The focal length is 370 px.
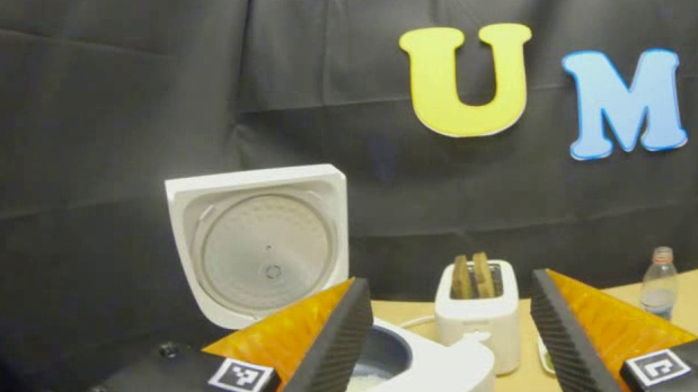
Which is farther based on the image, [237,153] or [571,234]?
[237,153]

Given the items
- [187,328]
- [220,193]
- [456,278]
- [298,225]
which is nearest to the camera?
[220,193]

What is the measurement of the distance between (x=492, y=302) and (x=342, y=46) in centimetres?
85.3

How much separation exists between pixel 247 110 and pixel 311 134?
0.856 ft

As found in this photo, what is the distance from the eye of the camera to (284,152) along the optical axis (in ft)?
3.49

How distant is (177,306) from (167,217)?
28.2 centimetres

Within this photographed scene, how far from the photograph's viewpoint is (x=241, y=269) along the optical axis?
19.39 inches

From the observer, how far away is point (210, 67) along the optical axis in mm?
998

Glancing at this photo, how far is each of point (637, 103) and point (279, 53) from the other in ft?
3.52

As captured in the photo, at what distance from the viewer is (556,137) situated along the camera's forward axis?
30.57 inches

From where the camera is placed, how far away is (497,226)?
88.1 cm

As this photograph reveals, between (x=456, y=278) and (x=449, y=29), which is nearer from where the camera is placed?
(x=456, y=278)

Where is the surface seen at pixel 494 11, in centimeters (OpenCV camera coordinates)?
(36.9, -54.9, 77.2)

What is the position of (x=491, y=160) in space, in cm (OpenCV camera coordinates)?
(35.7, -9.6, 85.3)

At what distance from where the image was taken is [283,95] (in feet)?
3.45

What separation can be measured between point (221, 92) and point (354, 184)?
1.754 feet

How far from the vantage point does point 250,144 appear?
111.3 cm

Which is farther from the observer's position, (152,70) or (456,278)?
(152,70)

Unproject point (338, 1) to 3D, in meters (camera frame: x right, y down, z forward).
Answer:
(-0.062, -0.662, 0.956)

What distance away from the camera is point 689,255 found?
66.4 centimetres

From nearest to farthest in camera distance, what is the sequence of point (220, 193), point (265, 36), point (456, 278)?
point (220, 193)
point (456, 278)
point (265, 36)

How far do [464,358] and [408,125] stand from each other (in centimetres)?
70.2

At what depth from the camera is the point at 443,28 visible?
0.83 m
